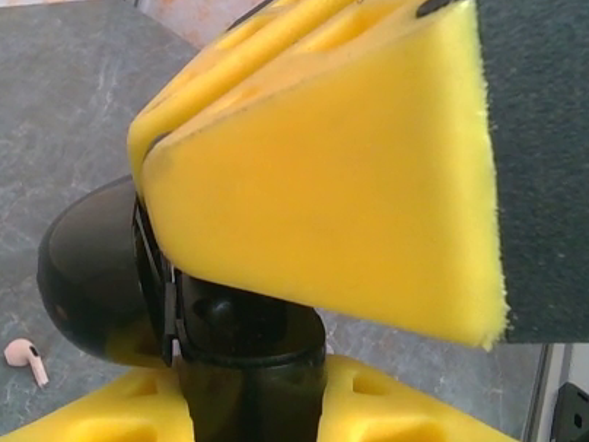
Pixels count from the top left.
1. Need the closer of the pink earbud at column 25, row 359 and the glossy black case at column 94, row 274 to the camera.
glossy black case
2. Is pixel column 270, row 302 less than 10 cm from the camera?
Yes
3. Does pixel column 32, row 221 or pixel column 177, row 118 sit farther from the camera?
pixel column 32, row 221
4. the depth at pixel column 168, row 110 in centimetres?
7.9
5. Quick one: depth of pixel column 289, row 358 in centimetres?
7.2
